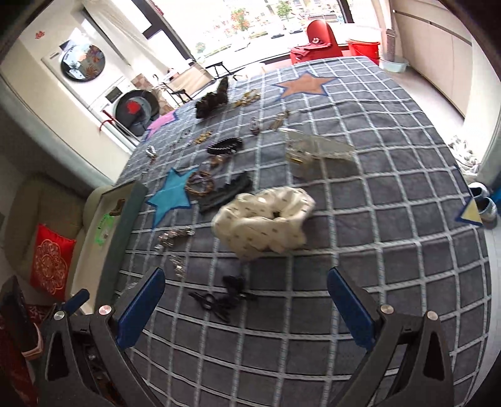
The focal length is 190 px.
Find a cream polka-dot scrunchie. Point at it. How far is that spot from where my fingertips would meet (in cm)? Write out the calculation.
Where the fingertips would meet: at (246, 266), depth ~ 12.9 cm
Cream polka-dot scrunchie: at (272, 208), depth ~ 18.1 cm
Forward = object depth - fingertip depth = 18.1 - 12.9 = 5.2 cm
Right of the fingertips ~ 2.5 cm
Down from the fingertips ~ -4.2 cm
Distance = sqrt(forward**2 + right**2 + down**2) = sqrt(5.2**2 + 2.5**2 + (-4.2)**2) = 7.1 cm
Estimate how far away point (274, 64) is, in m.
1.50
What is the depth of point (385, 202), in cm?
15.5
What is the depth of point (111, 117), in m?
0.97
